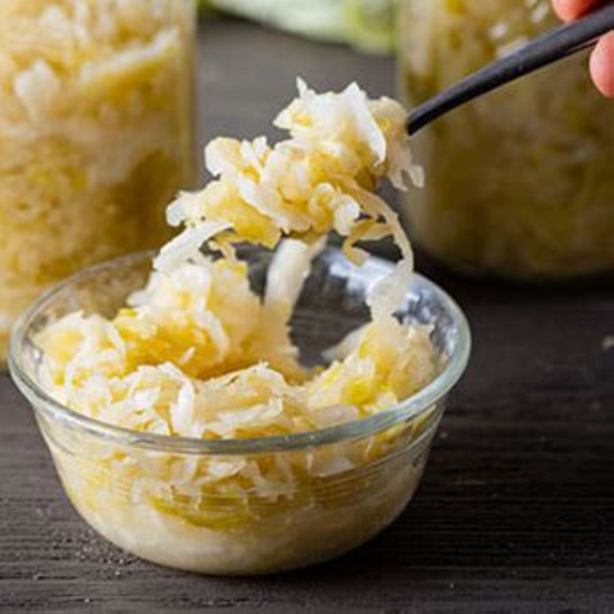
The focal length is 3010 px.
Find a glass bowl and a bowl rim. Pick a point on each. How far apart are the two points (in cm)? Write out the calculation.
Glass bowl: pixel (245, 473), depth ≈ 79.1 cm
Bowl rim: pixel (238, 443), depth ≈ 78.6 cm
Offset in the image plane ≈ 0.9 cm
Depth offset = 79.1 - 78.6 = 0.5 cm
Straight-line distance = √(offset in the image plane² + depth offset²) = √(0.9² + 0.5²) = 1.0 cm
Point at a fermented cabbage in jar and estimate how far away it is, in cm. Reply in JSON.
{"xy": [22, 134], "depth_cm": 89.6}
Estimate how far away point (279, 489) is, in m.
0.792
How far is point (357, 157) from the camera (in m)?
0.819
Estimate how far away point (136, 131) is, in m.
0.911
